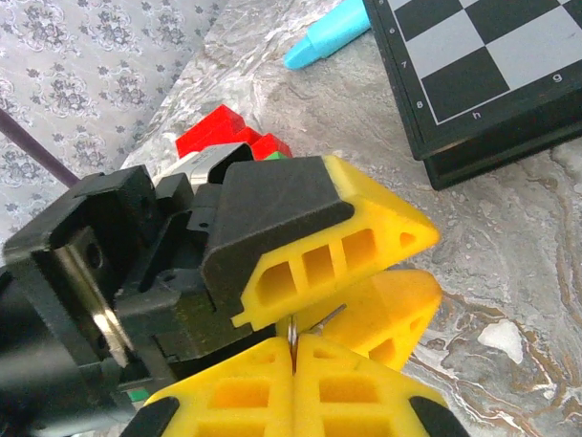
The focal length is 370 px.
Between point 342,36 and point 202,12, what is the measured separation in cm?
36.6

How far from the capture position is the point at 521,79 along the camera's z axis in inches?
7.82

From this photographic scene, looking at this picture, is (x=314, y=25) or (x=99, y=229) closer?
(x=99, y=229)

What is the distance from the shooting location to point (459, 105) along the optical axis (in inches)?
8.45

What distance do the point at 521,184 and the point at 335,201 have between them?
17.9 centimetres

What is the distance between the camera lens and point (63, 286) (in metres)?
0.08

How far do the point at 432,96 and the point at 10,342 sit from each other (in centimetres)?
23.4

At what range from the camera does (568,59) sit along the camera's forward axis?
7.44 inches

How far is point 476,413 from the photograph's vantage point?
0.19m

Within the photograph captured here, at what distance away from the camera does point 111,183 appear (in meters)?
0.10

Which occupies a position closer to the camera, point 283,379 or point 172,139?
point 283,379

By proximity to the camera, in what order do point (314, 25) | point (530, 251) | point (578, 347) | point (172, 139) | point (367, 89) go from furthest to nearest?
point (172, 139) → point (314, 25) → point (367, 89) → point (530, 251) → point (578, 347)

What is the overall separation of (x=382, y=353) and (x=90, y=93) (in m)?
0.57

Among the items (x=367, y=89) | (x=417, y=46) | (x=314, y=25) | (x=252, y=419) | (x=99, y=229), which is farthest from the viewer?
(x=314, y=25)

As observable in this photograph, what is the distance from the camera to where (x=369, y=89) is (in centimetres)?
32.0

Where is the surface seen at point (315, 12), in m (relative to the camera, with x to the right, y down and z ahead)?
(0.028, -0.231, 0.416)

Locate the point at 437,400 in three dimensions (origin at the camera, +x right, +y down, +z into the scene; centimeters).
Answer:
(2.5, 3.1, 6.3)

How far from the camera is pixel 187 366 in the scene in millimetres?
93

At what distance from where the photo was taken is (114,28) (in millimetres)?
526

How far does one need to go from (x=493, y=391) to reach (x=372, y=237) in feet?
0.47

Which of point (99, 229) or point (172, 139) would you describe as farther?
point (172, 139)

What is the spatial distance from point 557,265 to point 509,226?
31mm

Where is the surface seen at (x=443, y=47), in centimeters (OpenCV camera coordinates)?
(9.9, -11.0, 23.8)
